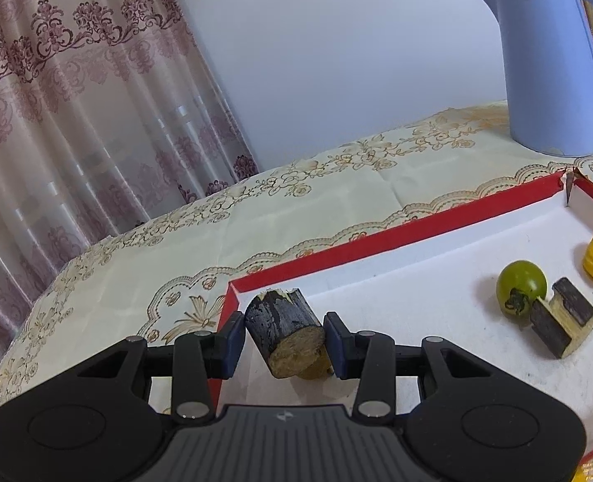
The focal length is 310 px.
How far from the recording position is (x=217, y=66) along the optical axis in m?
1.038

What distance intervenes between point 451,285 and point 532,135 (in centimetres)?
27.0

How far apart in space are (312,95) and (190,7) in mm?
610

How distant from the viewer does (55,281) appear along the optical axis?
513mm

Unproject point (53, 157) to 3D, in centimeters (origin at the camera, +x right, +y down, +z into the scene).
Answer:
(-66.2, -23.3, 63.3)

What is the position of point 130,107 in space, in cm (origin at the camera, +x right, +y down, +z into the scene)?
(-51.8, -42.3, 81.0)

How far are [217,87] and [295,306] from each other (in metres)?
1.183

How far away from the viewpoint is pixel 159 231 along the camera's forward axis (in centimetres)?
48.3

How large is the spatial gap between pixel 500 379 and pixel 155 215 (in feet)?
3.153

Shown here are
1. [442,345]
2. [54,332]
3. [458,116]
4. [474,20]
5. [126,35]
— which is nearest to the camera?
[442,345]

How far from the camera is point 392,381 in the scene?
0.232ft

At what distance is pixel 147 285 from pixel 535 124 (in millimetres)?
533

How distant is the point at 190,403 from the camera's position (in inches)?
2.41

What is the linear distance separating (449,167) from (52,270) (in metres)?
0.935

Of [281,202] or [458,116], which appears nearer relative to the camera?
[281,202]

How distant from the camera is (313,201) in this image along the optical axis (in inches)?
14.69

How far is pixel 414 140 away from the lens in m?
0.426

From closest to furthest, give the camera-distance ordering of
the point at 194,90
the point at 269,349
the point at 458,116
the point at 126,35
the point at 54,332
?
the point at 269,349, the point at 54,332, the point at 458,116, the point at 126,35, the point at 194,90

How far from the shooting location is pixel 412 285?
0.212 meters

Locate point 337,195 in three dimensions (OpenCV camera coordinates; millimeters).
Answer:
(49, -54, 366)

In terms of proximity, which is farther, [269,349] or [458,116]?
[458,116]

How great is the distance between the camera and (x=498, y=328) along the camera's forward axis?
0.156 metres

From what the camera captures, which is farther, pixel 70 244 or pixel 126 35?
pixel 126 35
